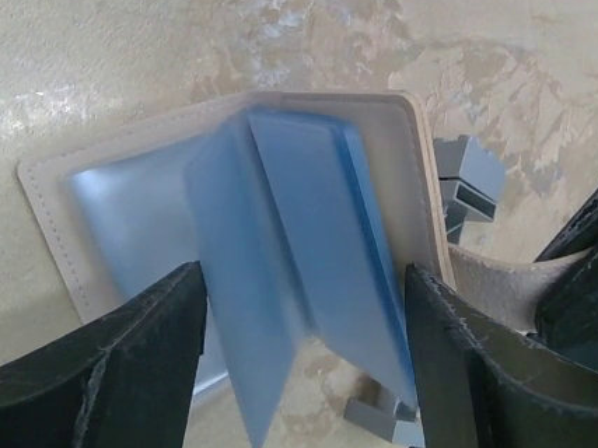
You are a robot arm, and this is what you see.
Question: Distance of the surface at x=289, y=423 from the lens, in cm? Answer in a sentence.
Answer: The surface at x=289, y=423 is at a depth of 23.1 centimeters.

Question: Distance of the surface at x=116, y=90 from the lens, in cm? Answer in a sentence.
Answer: The surface at x=116, y=90 is at a depth of 18.6 centimeters.

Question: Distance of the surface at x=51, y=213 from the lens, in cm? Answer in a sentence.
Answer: The surface at x=51, y=213 is at a depth of 17.7 centimeters.

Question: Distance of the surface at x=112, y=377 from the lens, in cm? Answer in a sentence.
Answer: The surface at x=112, y=377 is at a depth of 8.7 centimeters.

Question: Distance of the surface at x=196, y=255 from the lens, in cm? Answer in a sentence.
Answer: The surface at x=196, y=255 is at a depth of 20.2 centimeters.

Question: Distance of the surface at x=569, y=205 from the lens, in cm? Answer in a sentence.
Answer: The surface at x=569, y=205 is at a depth of 35.0 centimeters.

